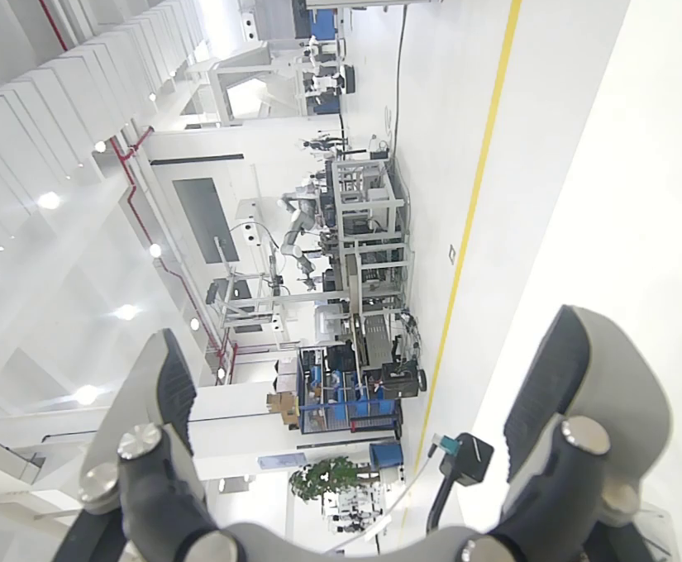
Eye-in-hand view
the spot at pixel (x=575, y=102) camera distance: 1.37 meters
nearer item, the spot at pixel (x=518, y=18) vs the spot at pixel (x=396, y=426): the spot at pixel (x=518, y=18)
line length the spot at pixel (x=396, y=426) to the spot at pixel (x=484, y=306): 3.80 meters
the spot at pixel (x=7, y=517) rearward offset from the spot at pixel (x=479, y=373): 2.06 meters
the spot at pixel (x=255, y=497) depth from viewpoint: 6.22 meters
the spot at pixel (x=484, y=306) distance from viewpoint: 2.33 meters
